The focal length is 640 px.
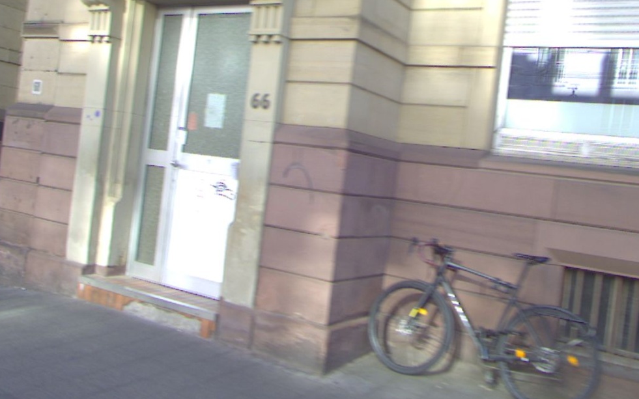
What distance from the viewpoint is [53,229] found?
645 centimetres

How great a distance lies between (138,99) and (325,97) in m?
2.26

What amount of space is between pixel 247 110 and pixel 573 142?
2636mm

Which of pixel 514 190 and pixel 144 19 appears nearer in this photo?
pixel 514 190

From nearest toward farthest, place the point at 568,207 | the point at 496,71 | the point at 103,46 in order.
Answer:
the point at 568,207
the point at 496,71
the point at 103,46

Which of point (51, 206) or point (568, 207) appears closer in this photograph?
point (568, 207)

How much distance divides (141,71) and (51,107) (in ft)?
3.73

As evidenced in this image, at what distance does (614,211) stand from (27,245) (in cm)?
552

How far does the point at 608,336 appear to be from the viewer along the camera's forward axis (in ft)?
15.9

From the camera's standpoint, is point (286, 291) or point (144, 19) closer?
point (286, 291)

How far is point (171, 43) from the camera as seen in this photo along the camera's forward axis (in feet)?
20.4

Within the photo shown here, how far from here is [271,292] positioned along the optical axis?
5.04 m

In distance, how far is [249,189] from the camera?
5171 mm

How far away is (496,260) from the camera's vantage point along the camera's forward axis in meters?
5.02

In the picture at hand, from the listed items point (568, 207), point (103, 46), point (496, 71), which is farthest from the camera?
point (103, 46)

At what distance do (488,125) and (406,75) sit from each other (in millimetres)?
849

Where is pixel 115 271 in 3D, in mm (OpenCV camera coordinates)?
(-1983, 679, 6338)

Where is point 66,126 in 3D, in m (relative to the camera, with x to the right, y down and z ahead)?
(-2.48, -0.69, 6.38)

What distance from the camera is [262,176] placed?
5.11 meters

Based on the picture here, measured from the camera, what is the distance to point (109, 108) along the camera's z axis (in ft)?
20.4

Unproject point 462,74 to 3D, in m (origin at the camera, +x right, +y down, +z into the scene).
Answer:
(1.19, -1.00, 5.28)

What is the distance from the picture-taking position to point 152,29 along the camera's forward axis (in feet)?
20.7

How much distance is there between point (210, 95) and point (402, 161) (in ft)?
6.11
